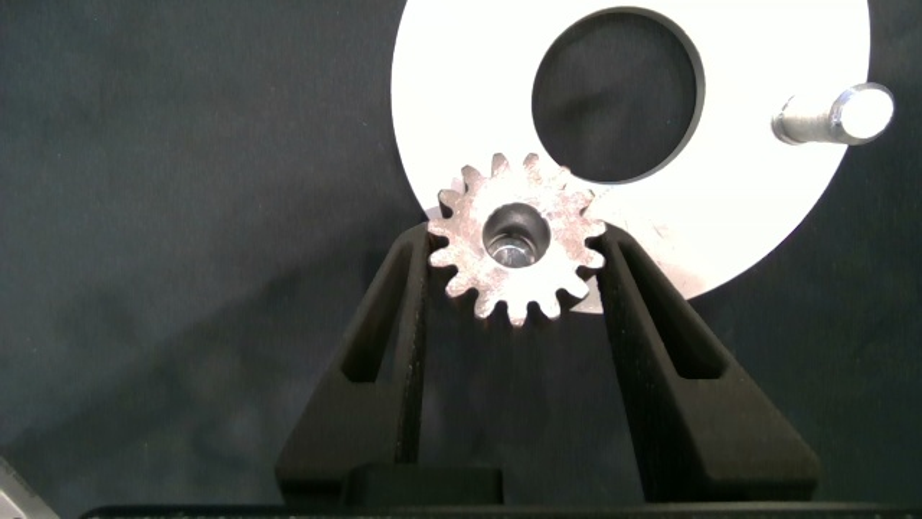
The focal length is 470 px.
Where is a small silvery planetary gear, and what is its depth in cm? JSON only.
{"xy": [516, 229], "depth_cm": 11.3}
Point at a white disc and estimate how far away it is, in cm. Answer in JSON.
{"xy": [709, 211], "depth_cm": 14.6}
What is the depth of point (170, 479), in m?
0.208
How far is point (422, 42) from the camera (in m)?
0.141
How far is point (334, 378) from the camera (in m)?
0.077
